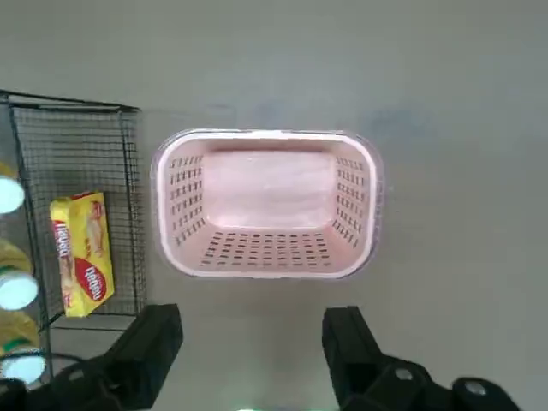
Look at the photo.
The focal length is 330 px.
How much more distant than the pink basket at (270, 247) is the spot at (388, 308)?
9.8 centimetres
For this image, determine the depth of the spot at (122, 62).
55.7 centimetres
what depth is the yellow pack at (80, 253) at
54.6 centimetres
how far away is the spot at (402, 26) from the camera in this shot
54.2 centimetres
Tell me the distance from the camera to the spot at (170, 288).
64.1 centimetres
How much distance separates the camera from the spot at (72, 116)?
57.6 centimetres
